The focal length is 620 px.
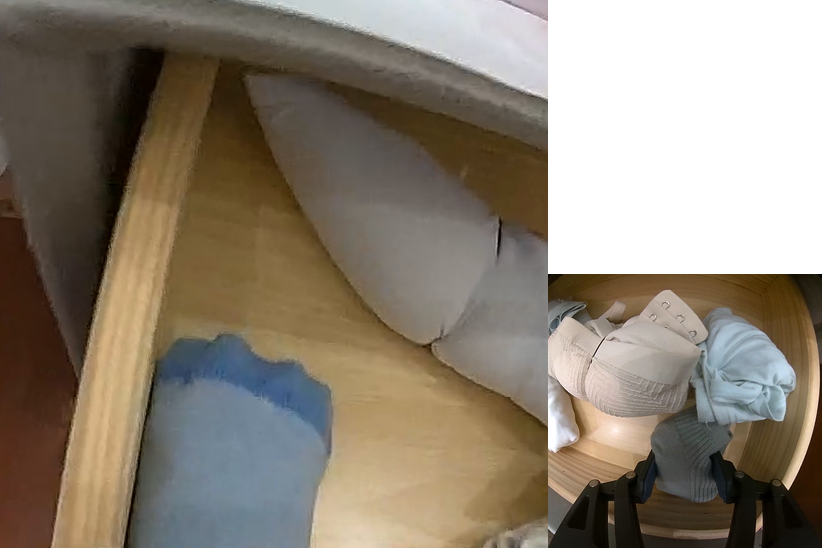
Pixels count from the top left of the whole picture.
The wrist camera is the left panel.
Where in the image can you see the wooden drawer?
[111, 349]

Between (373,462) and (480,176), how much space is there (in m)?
0.147

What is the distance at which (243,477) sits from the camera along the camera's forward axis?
0.524 feet

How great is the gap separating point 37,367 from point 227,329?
0.353 metres

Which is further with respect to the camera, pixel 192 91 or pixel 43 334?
pixel 43 334

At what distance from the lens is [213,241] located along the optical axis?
0.779 feet

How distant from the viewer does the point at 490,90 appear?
0.112 m

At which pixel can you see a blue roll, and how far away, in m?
(231,510), 0.154 m

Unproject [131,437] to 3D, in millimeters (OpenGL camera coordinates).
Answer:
(-32, -36, -133)

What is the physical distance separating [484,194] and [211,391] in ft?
0.565

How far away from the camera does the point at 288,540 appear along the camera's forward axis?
156mm

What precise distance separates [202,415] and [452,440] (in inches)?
4.26

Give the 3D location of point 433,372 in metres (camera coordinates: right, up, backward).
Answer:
(0.062, -0.037, -0.234)

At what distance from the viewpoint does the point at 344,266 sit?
228mm

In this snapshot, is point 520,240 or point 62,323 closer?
point 520,240

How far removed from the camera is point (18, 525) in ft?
1.487

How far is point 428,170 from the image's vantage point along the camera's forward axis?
21.5 cm

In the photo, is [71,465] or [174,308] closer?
[71,465]

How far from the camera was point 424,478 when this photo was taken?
216mm
